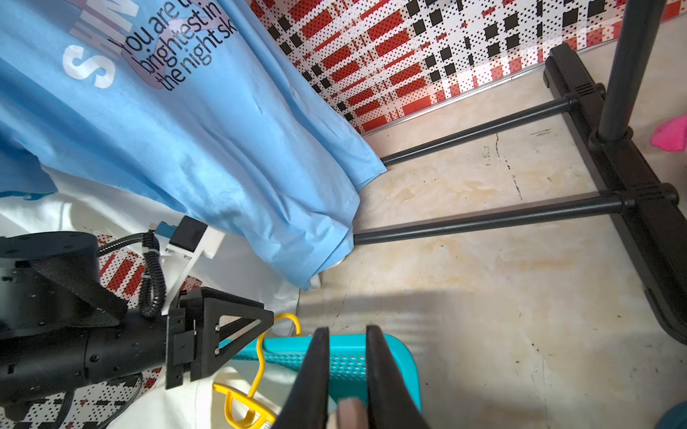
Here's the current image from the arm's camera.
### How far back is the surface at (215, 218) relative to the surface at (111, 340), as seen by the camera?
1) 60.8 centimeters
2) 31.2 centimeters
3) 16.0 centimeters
3)

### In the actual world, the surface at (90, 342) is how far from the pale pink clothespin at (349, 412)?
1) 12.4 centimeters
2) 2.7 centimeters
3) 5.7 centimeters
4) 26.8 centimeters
4)

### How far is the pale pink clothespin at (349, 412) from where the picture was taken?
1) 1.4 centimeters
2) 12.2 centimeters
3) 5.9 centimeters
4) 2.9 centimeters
3)

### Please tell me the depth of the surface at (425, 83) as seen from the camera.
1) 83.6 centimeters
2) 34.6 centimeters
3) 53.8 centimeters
3)

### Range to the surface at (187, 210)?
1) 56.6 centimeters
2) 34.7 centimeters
2)

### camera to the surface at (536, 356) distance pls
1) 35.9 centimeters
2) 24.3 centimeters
2)

